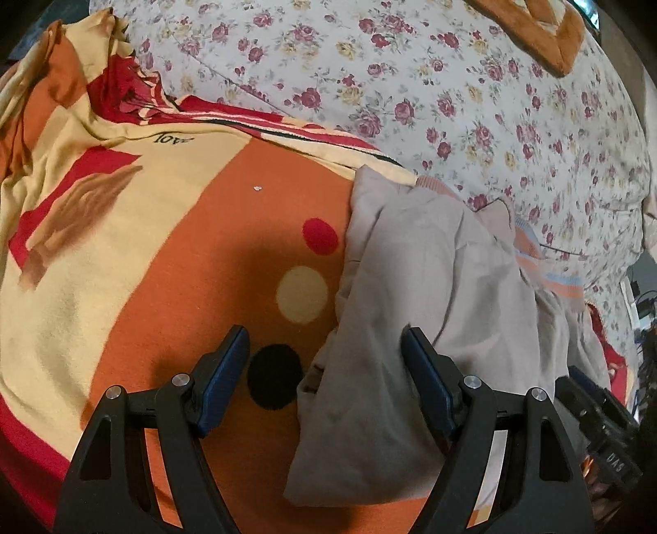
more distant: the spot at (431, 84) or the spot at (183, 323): the spot at (431, 84)
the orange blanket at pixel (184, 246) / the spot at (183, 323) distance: 1.9in
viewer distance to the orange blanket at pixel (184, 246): 5.3in
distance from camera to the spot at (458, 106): 9.4in
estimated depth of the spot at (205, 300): 4.9in
